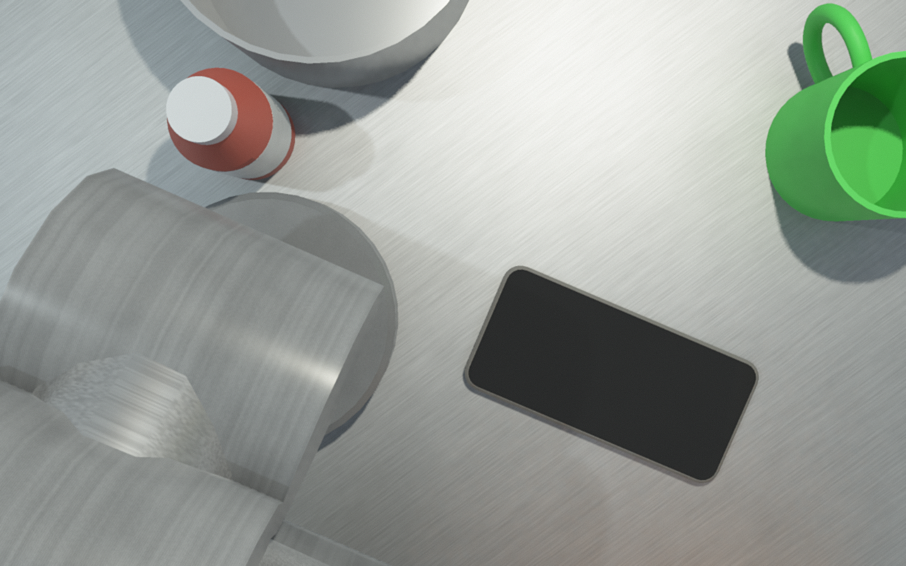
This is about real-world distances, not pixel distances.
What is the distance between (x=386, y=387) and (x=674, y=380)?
0.544 ft

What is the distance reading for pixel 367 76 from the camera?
0.546m

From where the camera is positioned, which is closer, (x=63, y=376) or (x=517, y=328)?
(x=63, y=376)

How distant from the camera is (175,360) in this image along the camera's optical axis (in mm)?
347

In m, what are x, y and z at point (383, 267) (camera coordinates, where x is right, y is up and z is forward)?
(-0.038, 0.008, 0.550)

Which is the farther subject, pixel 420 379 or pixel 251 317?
pixel 420 379

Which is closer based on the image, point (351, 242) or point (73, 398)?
point (73, 398)

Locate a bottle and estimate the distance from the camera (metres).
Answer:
(229, 124), 0.462 metres

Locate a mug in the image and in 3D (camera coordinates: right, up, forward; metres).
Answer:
(853,130), at (0.229, 0.087, 0.574)

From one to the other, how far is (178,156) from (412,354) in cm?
17.7

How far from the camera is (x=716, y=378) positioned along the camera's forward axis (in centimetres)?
57.6

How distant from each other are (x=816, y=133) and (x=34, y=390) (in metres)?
0.375

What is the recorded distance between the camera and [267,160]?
1.737 ft

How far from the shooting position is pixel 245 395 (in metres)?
0.347

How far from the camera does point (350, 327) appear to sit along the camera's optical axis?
1.188 ft

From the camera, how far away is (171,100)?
458mm

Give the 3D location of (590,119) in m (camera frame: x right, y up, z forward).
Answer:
(0.079, 0.094, 0.578)

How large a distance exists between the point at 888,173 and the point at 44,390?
0.464 meters

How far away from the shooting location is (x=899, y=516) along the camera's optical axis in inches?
23.13
